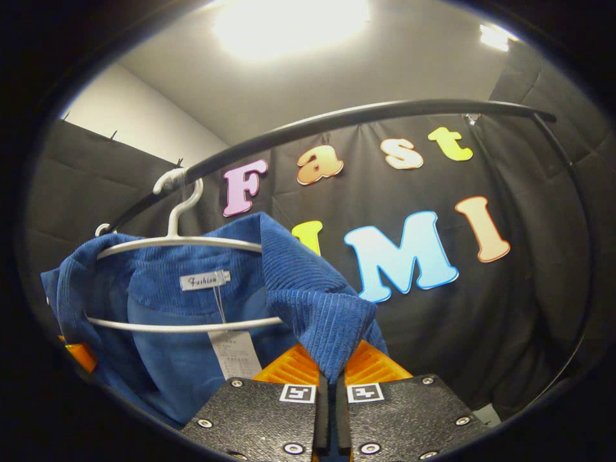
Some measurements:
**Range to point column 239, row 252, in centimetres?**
That's 19.1 cm.

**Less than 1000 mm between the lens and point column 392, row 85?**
no

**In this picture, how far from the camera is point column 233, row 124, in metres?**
Its depth is about 2.010 m.

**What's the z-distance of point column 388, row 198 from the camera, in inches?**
I'd estimate 29.1 in.

